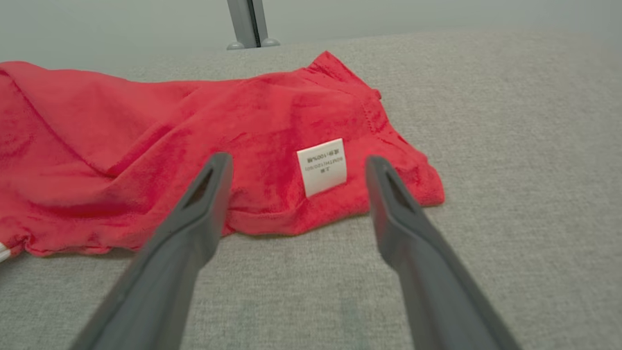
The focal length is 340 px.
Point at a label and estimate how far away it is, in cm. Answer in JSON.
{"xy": [321, 167], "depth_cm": 18.3}
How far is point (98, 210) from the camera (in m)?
0.181
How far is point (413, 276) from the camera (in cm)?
7.4
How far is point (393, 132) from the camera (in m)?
0.236
